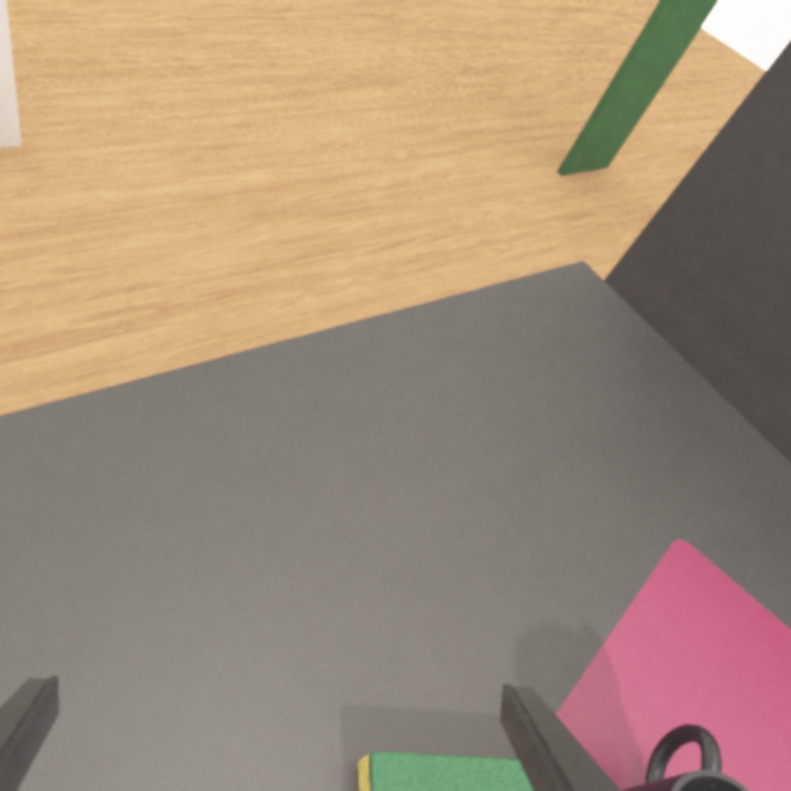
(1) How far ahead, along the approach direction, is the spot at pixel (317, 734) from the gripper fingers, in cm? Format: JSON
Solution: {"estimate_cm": 21.6}
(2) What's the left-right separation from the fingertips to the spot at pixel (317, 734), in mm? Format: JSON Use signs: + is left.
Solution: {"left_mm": -17}
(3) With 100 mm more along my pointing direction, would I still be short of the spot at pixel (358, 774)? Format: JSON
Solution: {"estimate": true}
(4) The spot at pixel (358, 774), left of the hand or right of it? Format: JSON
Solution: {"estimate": "right"}
